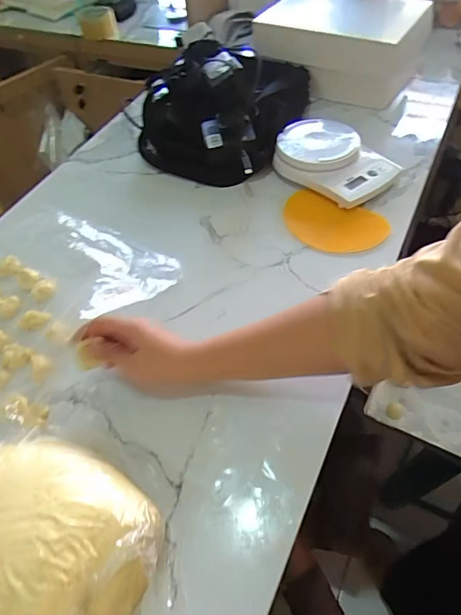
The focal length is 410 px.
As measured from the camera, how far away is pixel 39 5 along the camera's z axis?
4.006 ft

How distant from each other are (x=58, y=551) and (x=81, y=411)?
0.155 meters

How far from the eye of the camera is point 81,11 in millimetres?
1109

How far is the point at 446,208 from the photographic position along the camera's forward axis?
1.120 meters

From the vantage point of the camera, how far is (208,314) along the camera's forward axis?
0.522m

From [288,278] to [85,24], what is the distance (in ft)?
3.424

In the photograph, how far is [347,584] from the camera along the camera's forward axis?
102.3cm

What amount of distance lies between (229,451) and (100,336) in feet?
0.608

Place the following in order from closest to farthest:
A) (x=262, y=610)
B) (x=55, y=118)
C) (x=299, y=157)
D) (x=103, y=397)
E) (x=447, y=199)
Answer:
(x=262, y=610)
(x=103, y=397)
(x=299, y=157)
(x=447, y=199)
(x=55, y=118)

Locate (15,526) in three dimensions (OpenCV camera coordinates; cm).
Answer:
(-17.2, 17.6, 33.1)

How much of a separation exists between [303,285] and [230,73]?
15.54 inches

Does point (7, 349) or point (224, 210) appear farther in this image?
point (224, 210)

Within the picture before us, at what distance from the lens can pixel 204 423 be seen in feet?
1.440

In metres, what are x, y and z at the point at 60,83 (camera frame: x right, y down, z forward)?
(-0.475, -0.624, 1.150)

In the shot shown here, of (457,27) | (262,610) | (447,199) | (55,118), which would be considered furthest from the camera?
(55,118)

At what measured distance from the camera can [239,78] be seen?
0.693 meters

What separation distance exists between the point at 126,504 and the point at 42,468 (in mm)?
84

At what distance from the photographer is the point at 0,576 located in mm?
310

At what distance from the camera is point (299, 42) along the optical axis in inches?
29.01

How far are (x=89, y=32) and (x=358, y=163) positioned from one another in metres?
0.946

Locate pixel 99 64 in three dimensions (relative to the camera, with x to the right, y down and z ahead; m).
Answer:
(-0.371, -0.686, 1.165)

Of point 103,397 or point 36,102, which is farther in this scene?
point 36,102

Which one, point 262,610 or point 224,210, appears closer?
point 262,610
